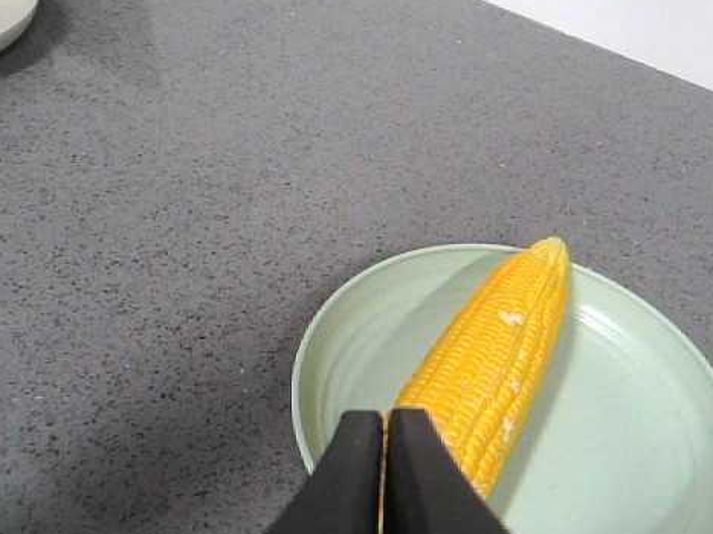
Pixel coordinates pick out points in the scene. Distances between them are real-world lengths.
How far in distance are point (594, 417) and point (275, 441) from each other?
14.7 centimetres

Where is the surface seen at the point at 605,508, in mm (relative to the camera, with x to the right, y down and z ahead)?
(104, 102, 313)

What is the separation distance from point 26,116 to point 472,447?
14.19 inches

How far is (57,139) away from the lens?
0.471 meters

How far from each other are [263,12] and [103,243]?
292 millimetres

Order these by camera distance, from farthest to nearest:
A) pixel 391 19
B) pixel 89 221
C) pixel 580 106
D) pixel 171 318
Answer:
pixel 391 19
pixel 580 106
pixel 89 221
pixel 171 318

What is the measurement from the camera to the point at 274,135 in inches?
19.61

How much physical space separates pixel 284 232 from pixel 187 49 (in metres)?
0.213

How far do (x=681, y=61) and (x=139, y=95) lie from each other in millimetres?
420

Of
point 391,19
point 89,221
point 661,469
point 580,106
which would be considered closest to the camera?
point 661,469

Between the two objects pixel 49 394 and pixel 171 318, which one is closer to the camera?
pixel 49 394

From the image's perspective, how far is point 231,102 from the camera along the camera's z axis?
0.520 metres

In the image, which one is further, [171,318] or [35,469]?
[171,318]

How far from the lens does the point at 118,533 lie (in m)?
0.295

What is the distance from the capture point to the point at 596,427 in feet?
1.124

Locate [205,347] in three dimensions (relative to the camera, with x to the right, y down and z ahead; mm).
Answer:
(-73, 39, 365)

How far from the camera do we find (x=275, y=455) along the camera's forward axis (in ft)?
1.067

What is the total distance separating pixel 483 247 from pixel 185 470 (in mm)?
185

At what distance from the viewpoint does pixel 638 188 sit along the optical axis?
1.624 ft

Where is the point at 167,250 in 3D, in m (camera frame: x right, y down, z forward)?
(-0.102, -0.009, 0.410)

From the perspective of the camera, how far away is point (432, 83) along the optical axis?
567 mm

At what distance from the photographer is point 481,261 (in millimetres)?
395
